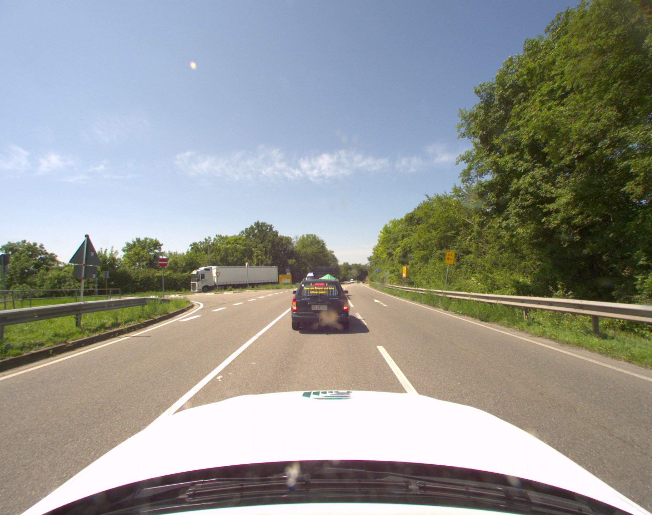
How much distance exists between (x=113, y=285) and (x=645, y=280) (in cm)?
5530

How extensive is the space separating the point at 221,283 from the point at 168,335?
41.1 meters

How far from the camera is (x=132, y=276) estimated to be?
4737 cm

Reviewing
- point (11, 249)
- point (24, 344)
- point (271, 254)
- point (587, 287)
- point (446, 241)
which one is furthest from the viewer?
point (271, 254)

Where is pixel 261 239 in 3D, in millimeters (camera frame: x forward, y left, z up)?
(72697, 15342, 4144)

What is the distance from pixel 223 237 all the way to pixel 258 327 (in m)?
59.5

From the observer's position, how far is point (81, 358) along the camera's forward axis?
5647 mm

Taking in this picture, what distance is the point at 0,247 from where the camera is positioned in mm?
47054

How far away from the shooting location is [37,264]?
157 feet

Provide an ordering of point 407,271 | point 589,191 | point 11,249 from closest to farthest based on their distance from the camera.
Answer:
1. point 589,191
2. point 407,271
3. point 11,249

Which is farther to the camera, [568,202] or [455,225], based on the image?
[455,225]

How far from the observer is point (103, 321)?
8.70 meters

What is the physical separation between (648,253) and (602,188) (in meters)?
2.09

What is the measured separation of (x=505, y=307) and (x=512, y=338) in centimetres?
272

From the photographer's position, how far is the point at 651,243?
8.57 metres

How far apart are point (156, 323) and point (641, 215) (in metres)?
14.8

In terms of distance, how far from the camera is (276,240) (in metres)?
70.2

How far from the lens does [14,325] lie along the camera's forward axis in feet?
22.1

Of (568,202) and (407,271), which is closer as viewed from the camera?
(568,202)

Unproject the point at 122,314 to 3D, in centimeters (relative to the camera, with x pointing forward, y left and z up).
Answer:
(1028, 703, -193)

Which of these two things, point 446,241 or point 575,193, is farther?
point 446,241

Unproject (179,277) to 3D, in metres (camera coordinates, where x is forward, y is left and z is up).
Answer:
(49.88, 24.38, -3.28)

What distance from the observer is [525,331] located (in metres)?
7.77
